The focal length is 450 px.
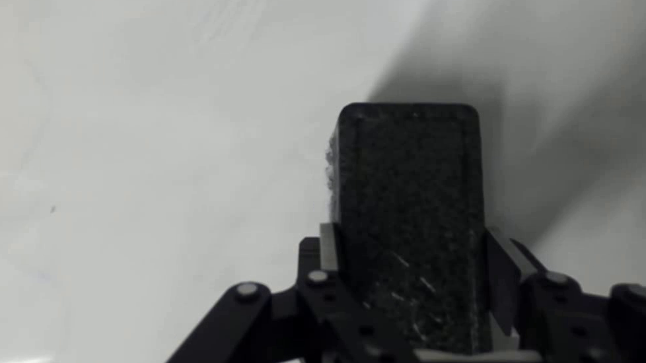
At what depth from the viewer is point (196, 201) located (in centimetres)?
21.2

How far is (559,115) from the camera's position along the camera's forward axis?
0.18 m

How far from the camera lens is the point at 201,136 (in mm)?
218

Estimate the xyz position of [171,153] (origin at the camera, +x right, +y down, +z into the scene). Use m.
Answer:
(-0.074, -0.014, 0.220)

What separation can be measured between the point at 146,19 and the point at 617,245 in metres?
0.24

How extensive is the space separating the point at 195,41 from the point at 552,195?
7.06 inches

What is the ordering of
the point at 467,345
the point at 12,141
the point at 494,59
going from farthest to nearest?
the point at 12,141 → the point at 494,59 → the point at 467,345

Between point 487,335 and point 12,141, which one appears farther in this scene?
point 12,141

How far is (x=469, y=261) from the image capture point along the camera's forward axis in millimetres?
152

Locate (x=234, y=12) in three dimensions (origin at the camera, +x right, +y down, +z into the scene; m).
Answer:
(-0.044, -0.084, 0.226)

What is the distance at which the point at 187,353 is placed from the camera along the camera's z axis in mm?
94

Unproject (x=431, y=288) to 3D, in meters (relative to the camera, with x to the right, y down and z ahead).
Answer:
(0.036, 0.036, 0.151)

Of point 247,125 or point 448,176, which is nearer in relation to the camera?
point 448,176

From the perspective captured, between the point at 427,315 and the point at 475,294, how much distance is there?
0.057 feet

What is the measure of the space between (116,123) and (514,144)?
190 mm

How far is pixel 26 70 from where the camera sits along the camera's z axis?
0.25 meters

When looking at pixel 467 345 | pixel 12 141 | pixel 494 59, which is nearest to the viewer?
pixel 467 345

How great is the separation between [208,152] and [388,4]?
0.353 ft

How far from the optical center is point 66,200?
0.23 metres

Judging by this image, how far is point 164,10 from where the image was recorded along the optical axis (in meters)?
0.24

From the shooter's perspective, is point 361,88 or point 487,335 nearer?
point 487,335

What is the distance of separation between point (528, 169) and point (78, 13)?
0.24 metres

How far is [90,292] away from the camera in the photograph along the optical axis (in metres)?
0.22
